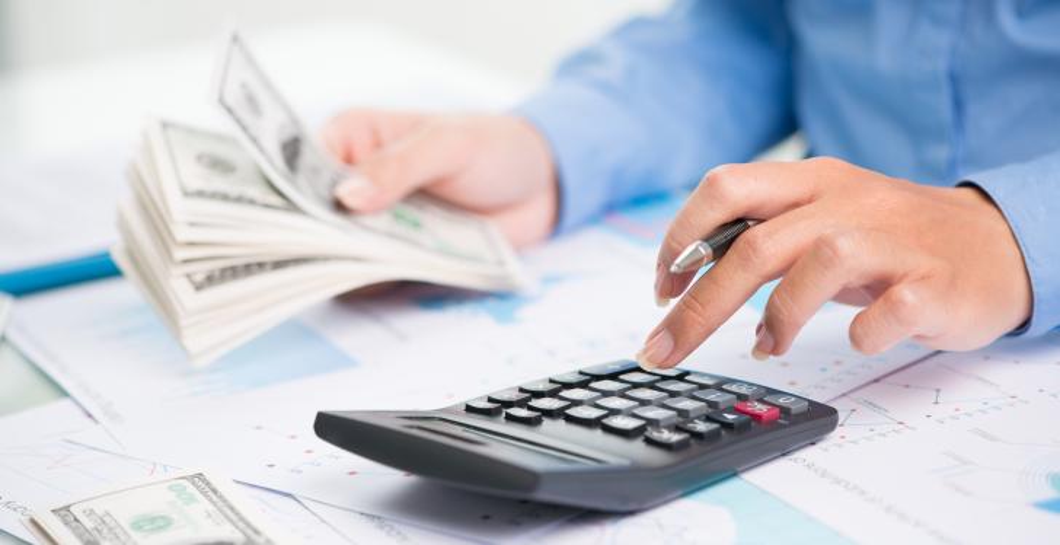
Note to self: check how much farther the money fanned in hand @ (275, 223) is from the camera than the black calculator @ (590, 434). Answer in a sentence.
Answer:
Along the depth axis, the money fanned in hand @ (275, 223) lies beyond the black calculator @ (590, 434) by 15.2cm.
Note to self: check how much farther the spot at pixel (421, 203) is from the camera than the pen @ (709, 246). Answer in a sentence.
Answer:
Along the depth axis, the spot at pixel (421, 203) lies beyond the pen @ (709, 246) by 21.0cm.
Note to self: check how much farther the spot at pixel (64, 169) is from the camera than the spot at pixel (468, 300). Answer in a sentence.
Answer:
Along the depth axis, the spot at pixel (64, 169) lies beyond the spot at pixel (468, 300) by 19.2cm.
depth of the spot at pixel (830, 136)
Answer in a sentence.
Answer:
The camera is separated from the spot at pixel (830, 136) by 99.1cm.
